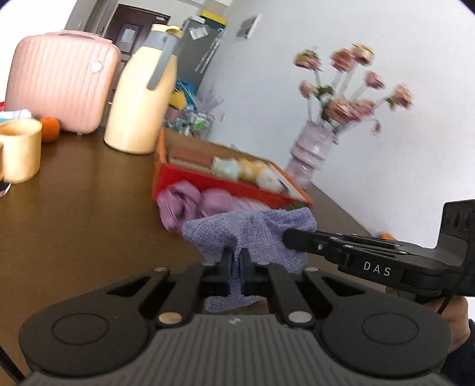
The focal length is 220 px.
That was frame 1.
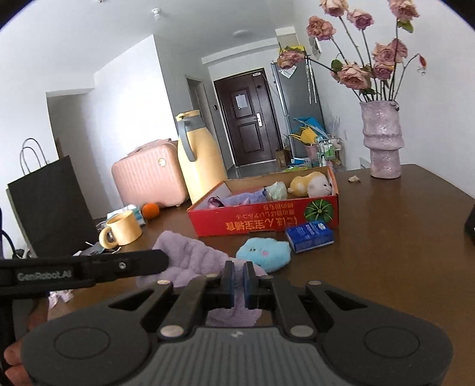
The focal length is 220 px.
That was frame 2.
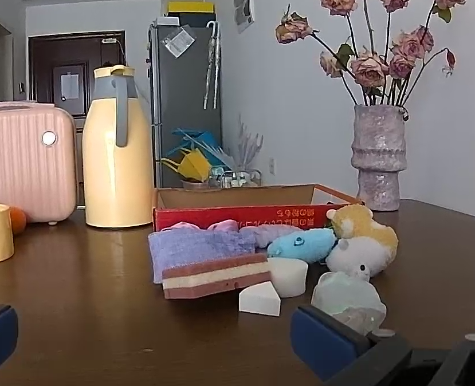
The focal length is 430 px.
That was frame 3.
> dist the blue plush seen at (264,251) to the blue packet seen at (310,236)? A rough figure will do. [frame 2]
Roughly 9 centimetres.
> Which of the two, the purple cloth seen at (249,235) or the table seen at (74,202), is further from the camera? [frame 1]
The table lies farther out.
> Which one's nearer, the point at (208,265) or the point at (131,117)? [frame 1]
I'd say the point at (208,265).
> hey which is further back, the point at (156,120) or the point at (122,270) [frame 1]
The farther one is the point at (156,120).
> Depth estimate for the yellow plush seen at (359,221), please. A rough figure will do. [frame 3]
Depth: 55 centimetres.
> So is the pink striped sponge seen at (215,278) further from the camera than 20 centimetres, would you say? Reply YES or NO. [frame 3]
YES
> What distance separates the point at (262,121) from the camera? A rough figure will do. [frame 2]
About 448 centimetres.
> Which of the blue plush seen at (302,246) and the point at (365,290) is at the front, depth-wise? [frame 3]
Looks like the point at (365,290).
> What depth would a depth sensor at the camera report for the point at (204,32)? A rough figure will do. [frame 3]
331 centimetres or so.
